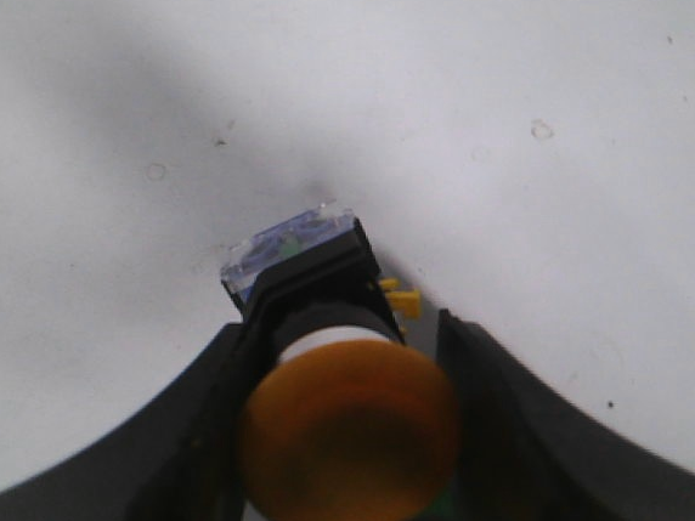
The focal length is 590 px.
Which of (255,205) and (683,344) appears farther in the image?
(683,344)

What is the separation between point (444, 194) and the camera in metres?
0.200

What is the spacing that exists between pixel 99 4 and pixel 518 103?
13.0cm

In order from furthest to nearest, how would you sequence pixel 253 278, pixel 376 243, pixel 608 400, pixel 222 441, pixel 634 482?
1. pixel 608 400
2. pixel 376 243
3. pixel 253 278
4. pixel 222 441
5. pixel 634 482

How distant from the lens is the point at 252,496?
0.098m

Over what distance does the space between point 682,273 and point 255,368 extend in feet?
0.635

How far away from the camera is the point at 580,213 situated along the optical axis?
21.7 centimetres

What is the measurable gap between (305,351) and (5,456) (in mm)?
140

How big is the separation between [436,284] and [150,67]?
0.381ft

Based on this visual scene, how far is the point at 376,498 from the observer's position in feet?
0.321

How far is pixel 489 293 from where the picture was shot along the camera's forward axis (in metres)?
0.217

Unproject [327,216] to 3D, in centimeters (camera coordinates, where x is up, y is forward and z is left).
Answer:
(1.1, 15.4, 0.5)

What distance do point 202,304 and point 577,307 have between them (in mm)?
140

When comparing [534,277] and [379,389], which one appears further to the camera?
[534,277]

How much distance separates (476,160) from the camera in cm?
19.9

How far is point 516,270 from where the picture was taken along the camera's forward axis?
8.55 inches

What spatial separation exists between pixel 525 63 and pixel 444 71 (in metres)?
0.029

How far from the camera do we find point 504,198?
20.6 cm

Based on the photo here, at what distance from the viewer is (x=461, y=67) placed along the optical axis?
0.186 meters

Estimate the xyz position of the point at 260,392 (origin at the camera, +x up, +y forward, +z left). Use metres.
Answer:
(-0.022, 0.099, 0.014)

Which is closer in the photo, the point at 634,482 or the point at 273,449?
the point at 634,482

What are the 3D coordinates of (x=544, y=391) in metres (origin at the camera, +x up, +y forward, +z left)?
(-0.020, 0.093, -0.030)

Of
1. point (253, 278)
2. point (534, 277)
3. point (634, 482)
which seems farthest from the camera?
point (534, 277)
